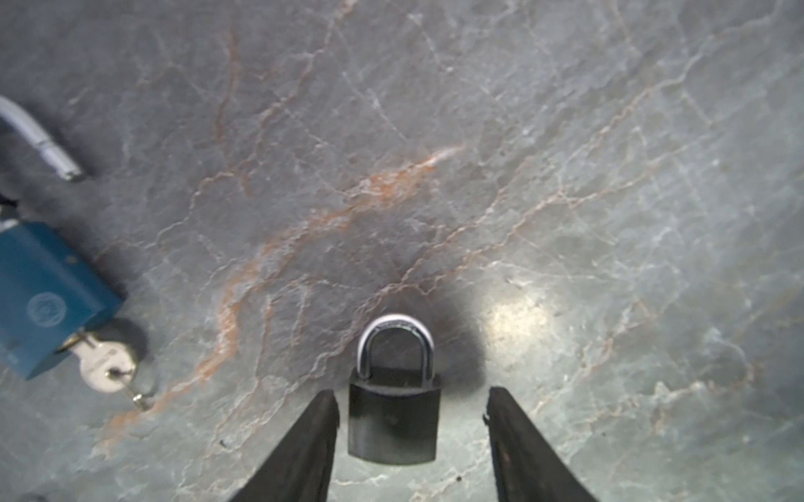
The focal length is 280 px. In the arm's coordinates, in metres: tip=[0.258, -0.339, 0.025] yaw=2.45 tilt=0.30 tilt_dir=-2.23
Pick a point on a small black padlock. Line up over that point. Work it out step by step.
Small black padlock: pixel (394, 417)
Spot straight below the gripper: (404, 410)
Error right in the picture ≈ -0.004 m
Error up in the picture ≈ -0.002 m
Picture right, in the arm's axes = (cos(yaw), sin(yaw)) = (cos(2.45), sin(2.45)) = (-0.770, 0.638)
Picture up, in the arm's axes = (-sin(yaw), cos(yaw)) = (-0.638, -0.770)
Move = error right × picture right + error up × picture up = -0.004 × (-0.770, 0.638) + (-0.002) × (-0.638, -0.770) = (0.004, -0.001) m
Target = tip + move = (0.258, -0.339) + (0.004, -0.001) = (0.262, -0.340) m
Distance to move = √(0.004² + (-0.001)²) = 0.004 m
Lined up already (within 0.02 m)? 0.004 < 0.02, so yes
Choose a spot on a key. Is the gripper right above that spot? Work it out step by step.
Key: pixel (107, 365)
Spot straight below the gripper: (404, 410)
Error right in the picture ≈ -0.104 m
Error up in the picture ≈ 0.011 m
Picture right, in the arm's axes = (cos(yaw), sin(yaw)) = (cos(2.45), sin(2.45)) = (-0.770, 0.638)
Picture up, in the arm's axes = (-sin(yaw), cos(yaw)) = (-0.638, -0.770)
Move = error right × picture right + error up × picture up = -0.104 × (-0.770, 0.638) + 0.011 × (-0.638, -0.770) = (0.073, -0.075) m
Target = tip + move = (0.258, -0.339) + (0.073, -0.075) = (0.331, -0.414) m
Distance to move = √(0.073² + (-0.075)²) = 0.105 m
Lined up (within 0.02 m)? 0.105 ≥ 0.02, so no
